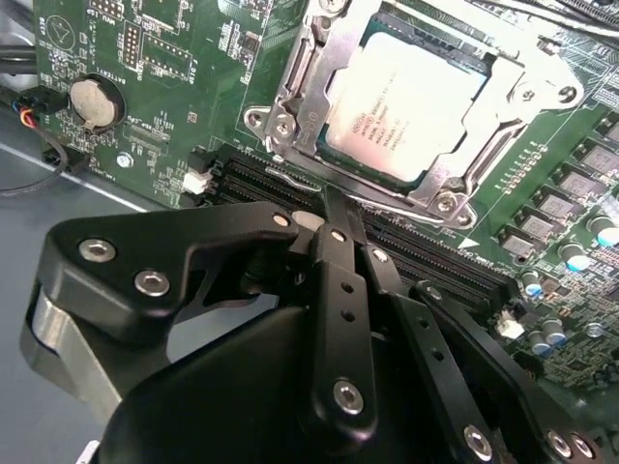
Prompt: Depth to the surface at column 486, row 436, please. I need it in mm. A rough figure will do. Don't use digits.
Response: sixty-nine millimetres

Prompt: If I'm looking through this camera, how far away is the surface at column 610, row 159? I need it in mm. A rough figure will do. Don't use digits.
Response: one hundred twenty-seven millimetres

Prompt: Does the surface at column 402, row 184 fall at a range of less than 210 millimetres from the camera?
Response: yep

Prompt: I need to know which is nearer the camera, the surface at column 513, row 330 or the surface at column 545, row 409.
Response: the surface at column 545, row 409

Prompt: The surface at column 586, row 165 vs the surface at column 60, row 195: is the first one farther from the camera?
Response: nope

